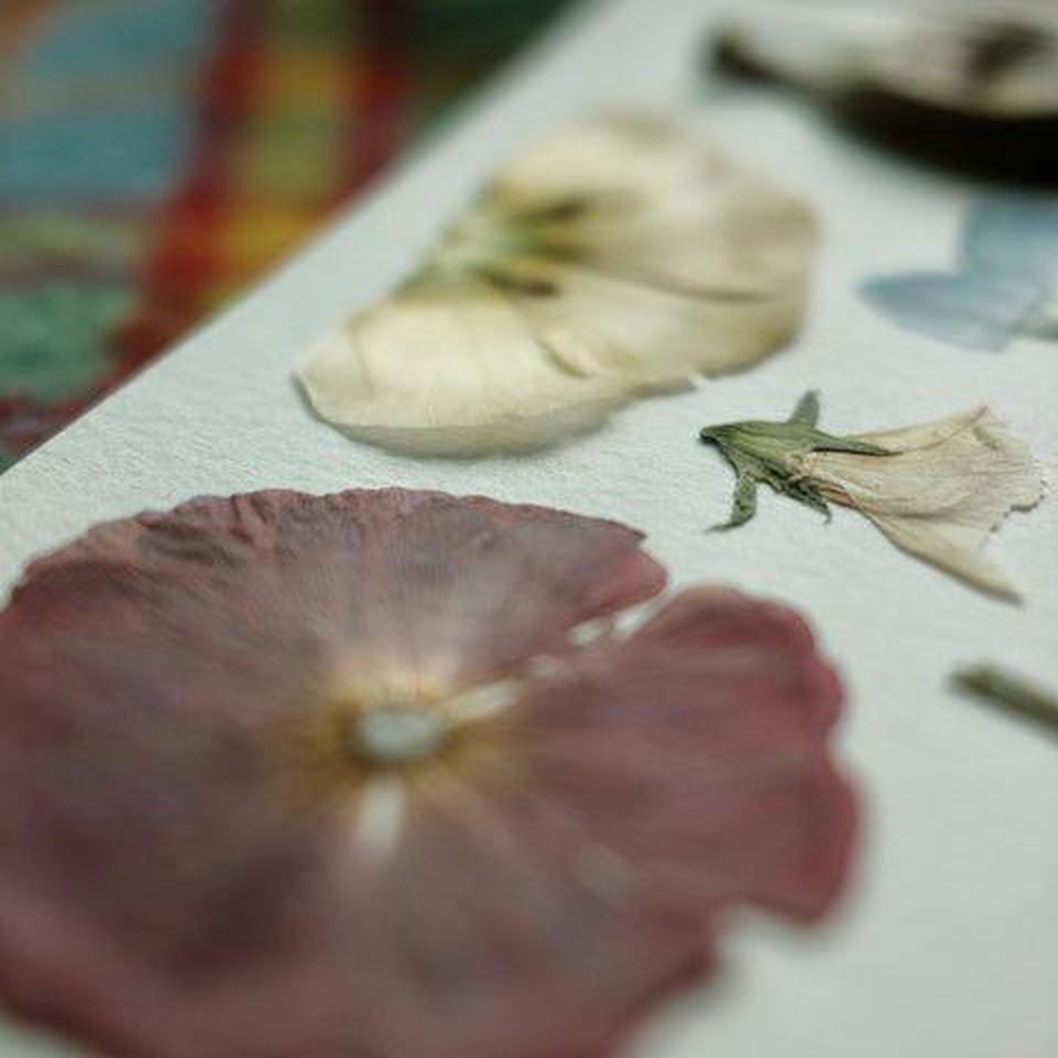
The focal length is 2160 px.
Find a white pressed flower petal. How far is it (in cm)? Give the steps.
Location: (448, 375)
Edges: (303, 360), (620, 395)
Size in pixels = sqrt((620 - 303)^2 + (395 - 360)^2) = 319 px
Physical size ≈ 1.8 cm
Distance from the camera = focal length * physical size / size in pixels = 2160 * 1.8 / 319 = 12.2 cm
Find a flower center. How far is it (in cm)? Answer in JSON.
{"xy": [397, 732], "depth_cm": 10.0}
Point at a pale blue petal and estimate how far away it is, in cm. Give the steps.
Location: (957, 305)
Edges: (862, 296), (1041, 305)
Size in pixels = sqrt((1041 - 862)^2 + (305 - 296)^2) = 179 px
Physical size ≈ 1.1 cm
Distance from the camera = focal length * physical size / size in pixels = 2160 * 1.1 / 179 = 13.3 cm
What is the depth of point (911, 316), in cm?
13.2
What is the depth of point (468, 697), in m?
0.102
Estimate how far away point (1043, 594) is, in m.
0.110
